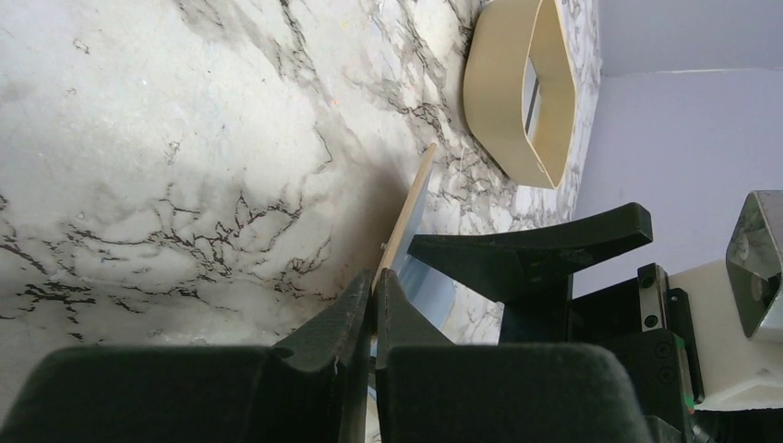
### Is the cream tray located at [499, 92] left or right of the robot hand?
right

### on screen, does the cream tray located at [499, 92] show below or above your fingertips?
above

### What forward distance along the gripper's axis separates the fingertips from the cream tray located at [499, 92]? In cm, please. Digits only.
14.0

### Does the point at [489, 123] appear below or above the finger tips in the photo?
above

